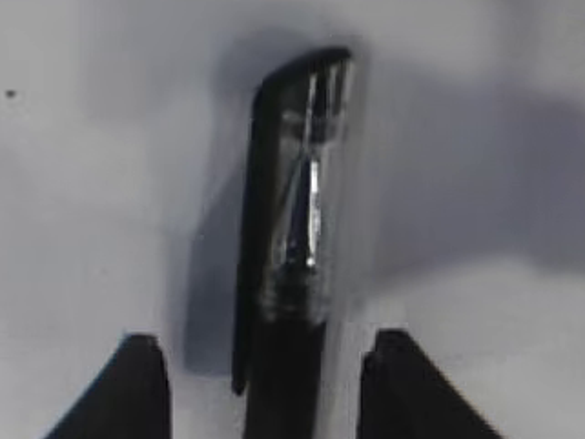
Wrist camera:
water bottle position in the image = water bottle not visible
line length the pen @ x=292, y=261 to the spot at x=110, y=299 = 0.03 meters
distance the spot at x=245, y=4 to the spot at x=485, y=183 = 0.04 meters
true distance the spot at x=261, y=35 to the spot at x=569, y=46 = 0.04 meters
